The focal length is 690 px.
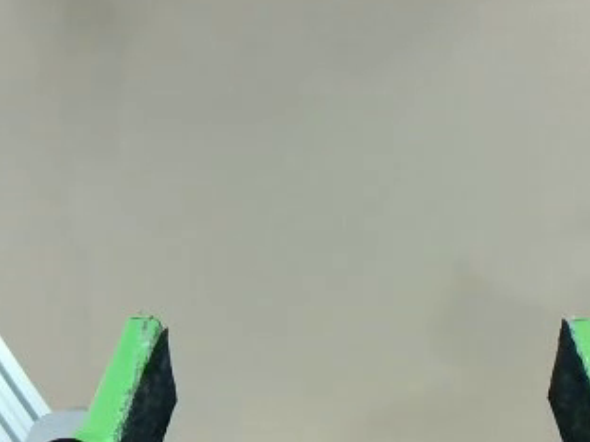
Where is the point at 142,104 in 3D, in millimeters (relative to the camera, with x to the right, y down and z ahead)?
(-97, -73, 426)

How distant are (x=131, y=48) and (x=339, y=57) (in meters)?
0.14

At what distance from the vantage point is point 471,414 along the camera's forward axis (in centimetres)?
43.6

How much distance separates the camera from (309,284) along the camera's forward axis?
43.1 centimetres

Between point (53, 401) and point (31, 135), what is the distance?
17.2 centimetres

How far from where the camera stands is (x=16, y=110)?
421 mm

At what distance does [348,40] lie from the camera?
43.3cm

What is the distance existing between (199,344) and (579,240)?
0.26 meters

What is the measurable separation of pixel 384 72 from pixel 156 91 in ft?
0.48

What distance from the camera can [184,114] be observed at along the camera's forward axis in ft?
1.40

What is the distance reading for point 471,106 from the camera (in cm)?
43.8

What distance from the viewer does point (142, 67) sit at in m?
0.43

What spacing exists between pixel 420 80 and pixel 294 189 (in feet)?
0.36

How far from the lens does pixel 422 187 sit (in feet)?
1.43

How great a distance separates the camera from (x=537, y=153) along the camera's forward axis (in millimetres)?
440

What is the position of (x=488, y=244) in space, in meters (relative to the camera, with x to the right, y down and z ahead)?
(0.126, 0.016, 0.438)

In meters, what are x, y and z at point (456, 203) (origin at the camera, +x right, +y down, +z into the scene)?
(0.104, -0.011, 0.436)

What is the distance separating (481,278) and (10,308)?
12.06 inches
